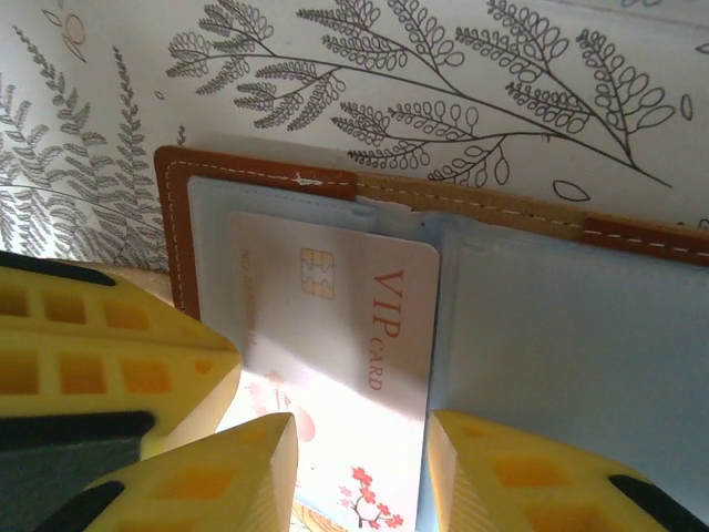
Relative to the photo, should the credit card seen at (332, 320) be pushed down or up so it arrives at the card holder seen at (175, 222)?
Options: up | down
up
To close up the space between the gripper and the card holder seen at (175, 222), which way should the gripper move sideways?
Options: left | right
left
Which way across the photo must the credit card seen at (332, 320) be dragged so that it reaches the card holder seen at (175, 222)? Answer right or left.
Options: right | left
left
